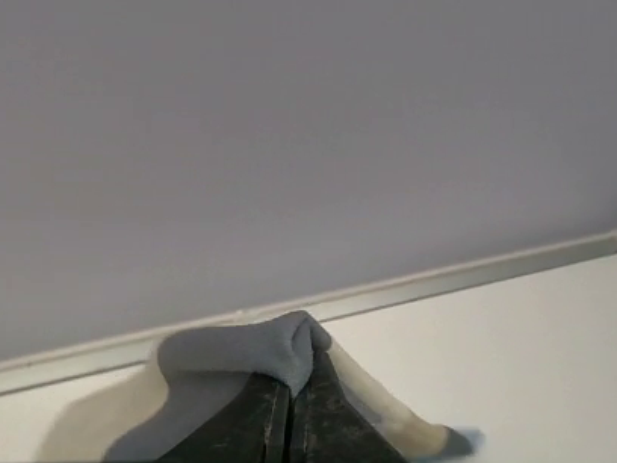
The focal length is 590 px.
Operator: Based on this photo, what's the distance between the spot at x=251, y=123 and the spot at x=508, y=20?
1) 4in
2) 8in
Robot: 2
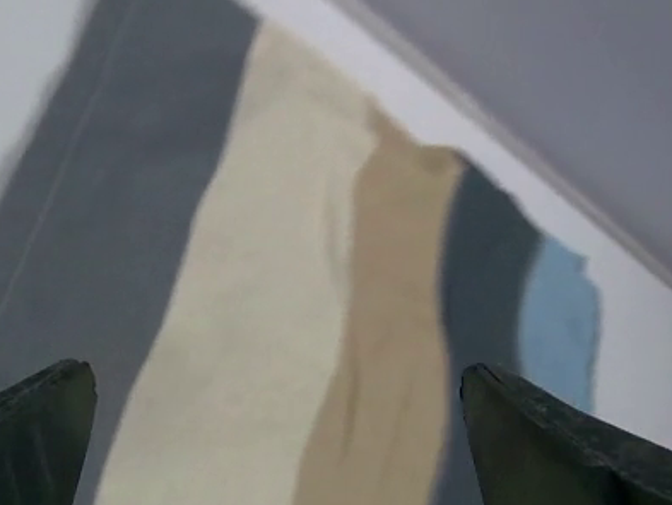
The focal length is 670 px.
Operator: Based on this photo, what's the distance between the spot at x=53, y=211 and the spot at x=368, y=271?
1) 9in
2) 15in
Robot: 1
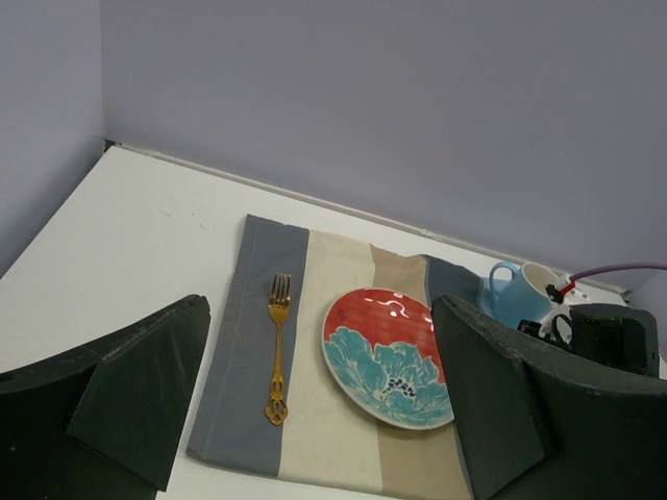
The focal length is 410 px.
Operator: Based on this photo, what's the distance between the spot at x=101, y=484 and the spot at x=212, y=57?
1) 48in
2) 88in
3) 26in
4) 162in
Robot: 3
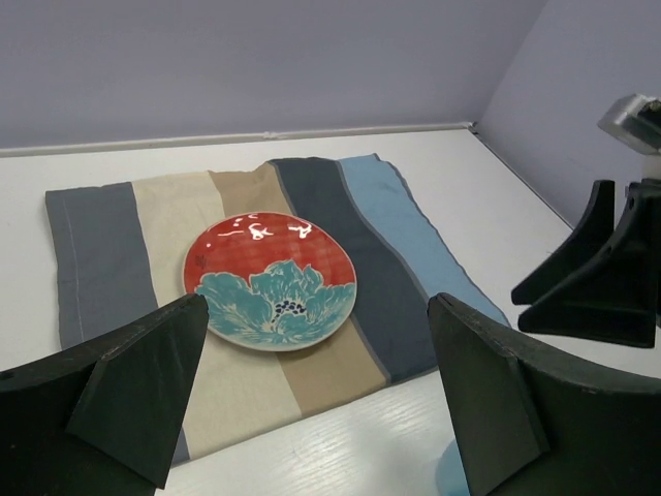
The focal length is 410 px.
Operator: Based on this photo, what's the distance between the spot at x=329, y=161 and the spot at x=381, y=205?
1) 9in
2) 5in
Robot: 2
